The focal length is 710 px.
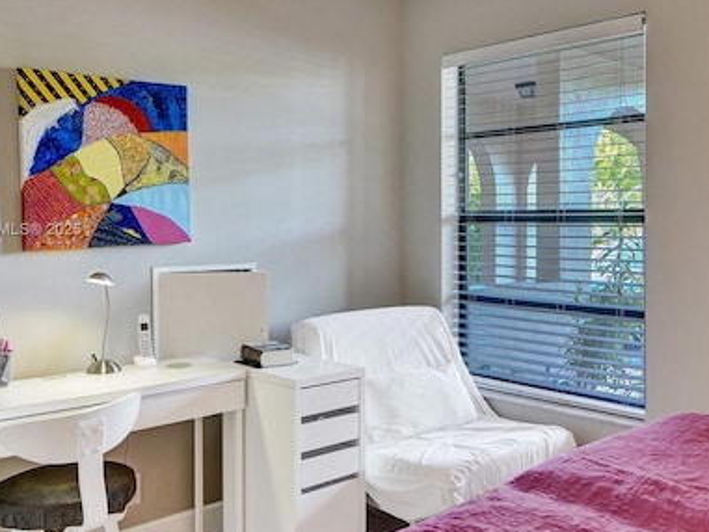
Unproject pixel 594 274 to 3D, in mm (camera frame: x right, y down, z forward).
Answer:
(1104, 39, 3172)

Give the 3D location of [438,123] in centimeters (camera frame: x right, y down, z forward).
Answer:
(45, -77, 378)

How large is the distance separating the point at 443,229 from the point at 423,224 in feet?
0.48

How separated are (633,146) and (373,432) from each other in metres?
1.69

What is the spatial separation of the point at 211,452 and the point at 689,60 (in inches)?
104

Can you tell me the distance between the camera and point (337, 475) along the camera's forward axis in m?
2.79

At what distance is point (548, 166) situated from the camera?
3354 mm

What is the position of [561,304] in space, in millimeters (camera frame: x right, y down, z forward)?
(988, 182, 3321)

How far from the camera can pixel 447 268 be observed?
3.81 metres

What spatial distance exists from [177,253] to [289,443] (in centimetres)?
99

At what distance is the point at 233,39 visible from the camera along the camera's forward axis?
329cm

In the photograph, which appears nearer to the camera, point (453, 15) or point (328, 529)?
point (328, 529)

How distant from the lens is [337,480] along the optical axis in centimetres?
280

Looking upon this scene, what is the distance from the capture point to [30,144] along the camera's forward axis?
9.08 feet

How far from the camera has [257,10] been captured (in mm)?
3364

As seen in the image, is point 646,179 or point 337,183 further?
point 337,183

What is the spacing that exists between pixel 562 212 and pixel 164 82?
6.14 feet

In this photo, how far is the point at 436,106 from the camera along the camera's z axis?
3.79 m

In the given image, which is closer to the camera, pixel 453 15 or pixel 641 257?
pixel 641 257

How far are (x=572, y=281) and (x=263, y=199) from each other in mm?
1508

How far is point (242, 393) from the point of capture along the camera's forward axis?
2894 mm
